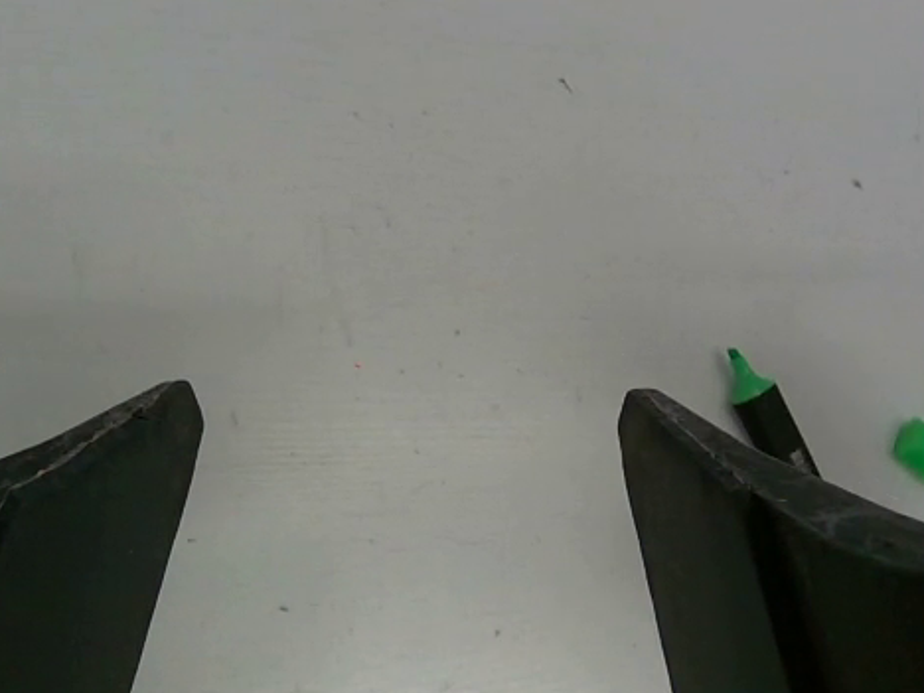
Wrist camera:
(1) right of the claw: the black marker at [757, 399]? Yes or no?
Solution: Yes.
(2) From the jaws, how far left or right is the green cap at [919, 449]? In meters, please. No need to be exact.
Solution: Right 0.28 meters.
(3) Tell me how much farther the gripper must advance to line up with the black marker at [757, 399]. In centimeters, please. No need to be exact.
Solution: Roughly 14 centimeters.
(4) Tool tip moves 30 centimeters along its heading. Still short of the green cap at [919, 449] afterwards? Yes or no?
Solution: No.
